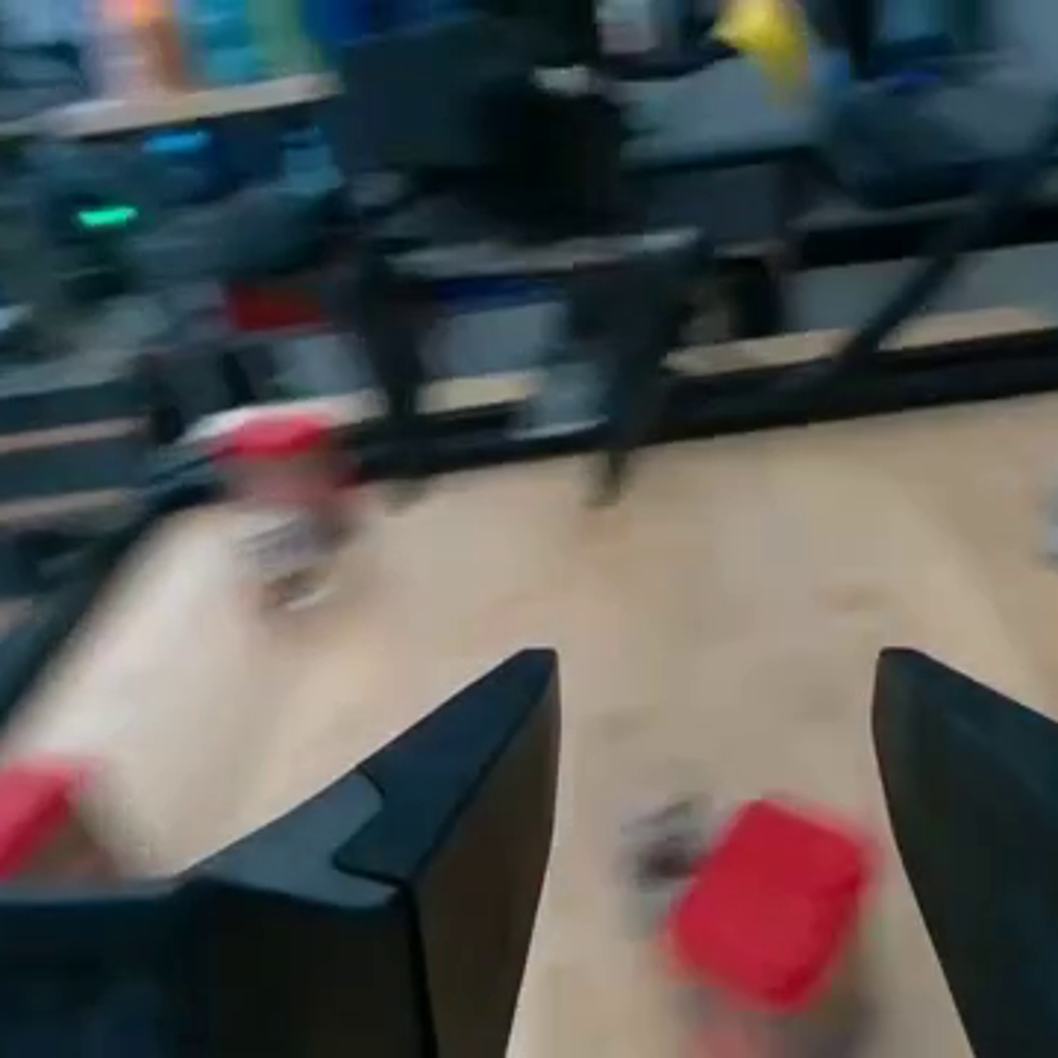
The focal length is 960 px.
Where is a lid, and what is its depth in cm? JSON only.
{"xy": [768, 909], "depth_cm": 26.9}
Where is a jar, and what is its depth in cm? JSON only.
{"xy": [289, 474], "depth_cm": 60.7}
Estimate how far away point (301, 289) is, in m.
0.30
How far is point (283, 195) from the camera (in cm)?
30.1
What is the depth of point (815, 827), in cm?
29.2
